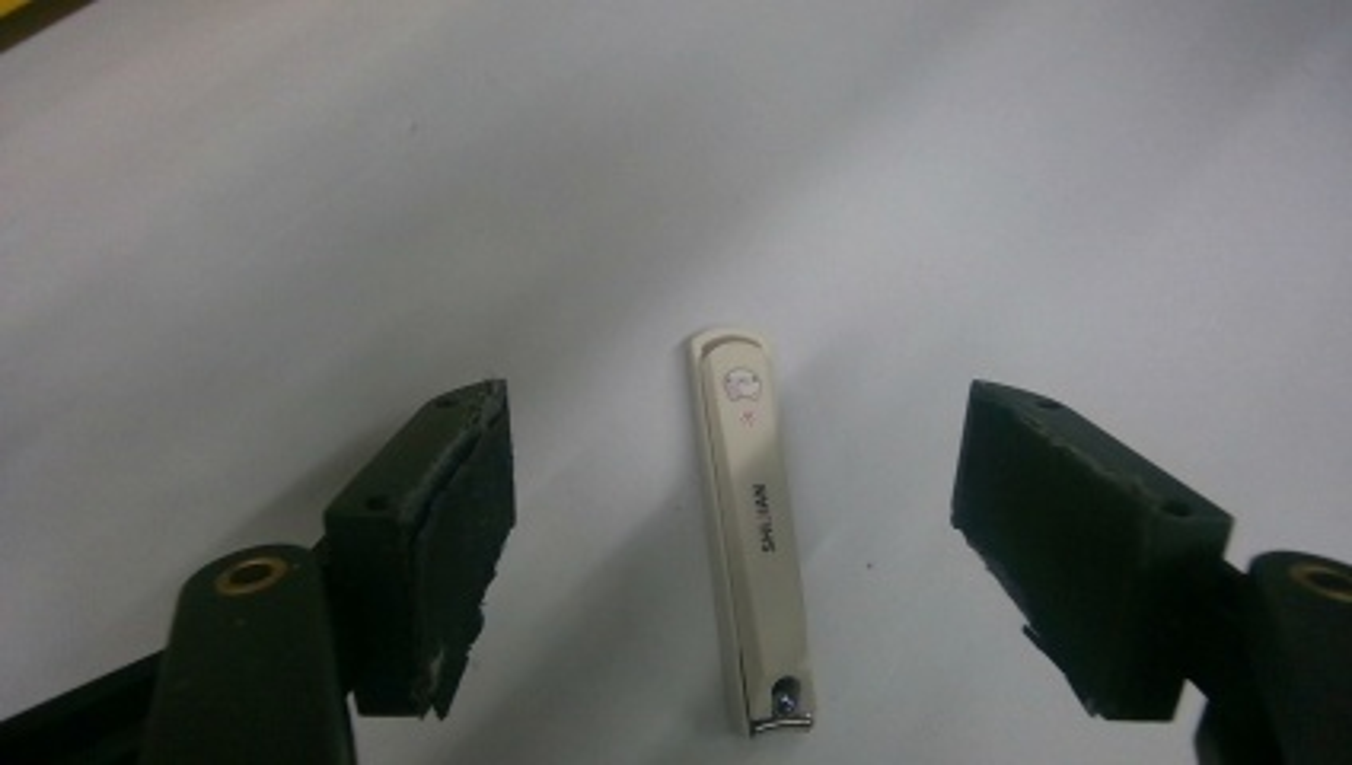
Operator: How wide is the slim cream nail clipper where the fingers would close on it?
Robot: Roughly 1.6 cm
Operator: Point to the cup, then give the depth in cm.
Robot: I'd need a view that shows the cup, and this one doesn't.
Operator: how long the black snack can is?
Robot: This image doesn't seem to have a black snack can in it.
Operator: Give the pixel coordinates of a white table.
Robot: (x=479, y=205)
